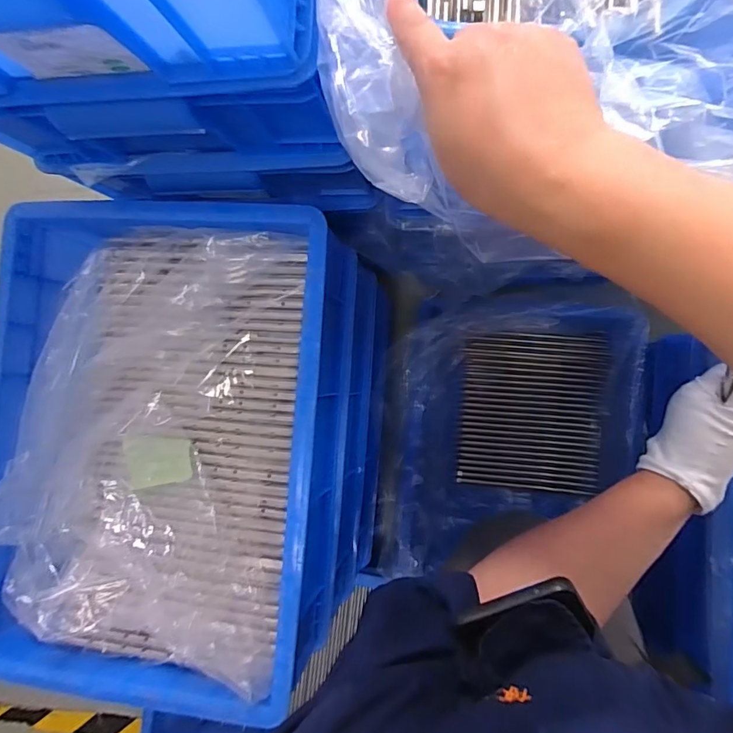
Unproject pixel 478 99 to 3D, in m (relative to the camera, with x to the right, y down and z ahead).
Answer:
(0.047, -0.113, 0.187)

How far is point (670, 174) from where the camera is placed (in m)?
0.165

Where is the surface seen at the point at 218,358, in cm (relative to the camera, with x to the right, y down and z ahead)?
(-12.7, -0.8, 41.6)

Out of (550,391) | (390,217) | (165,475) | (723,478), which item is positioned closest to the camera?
(723,478)

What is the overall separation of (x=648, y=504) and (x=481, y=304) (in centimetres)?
32.5

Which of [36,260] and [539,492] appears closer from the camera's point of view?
[36,260]

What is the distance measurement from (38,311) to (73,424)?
0.120 meters

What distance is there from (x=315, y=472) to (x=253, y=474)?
0.203 ft

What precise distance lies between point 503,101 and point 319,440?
33.2 cm

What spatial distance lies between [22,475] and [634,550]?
0.512 meters

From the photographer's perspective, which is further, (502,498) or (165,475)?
(502,498)

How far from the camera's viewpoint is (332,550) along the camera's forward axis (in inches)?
18.56

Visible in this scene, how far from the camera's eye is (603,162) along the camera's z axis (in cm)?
17.2

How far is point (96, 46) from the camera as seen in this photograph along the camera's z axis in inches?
10.79

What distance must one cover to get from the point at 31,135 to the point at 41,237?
4.01 inches

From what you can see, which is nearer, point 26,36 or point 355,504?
point 26,36

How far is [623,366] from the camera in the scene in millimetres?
606

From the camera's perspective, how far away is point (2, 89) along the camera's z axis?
0.303 meters

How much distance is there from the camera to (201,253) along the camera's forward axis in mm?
387

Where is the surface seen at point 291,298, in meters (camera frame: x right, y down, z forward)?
(-0.064, -0.060, 0.406)

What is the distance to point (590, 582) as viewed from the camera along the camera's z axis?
346mm

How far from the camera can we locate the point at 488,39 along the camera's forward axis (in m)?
0.185

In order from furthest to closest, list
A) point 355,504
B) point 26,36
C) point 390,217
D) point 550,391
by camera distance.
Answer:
point 550,391 → point 355,504 → point 390,217 → point 26,36
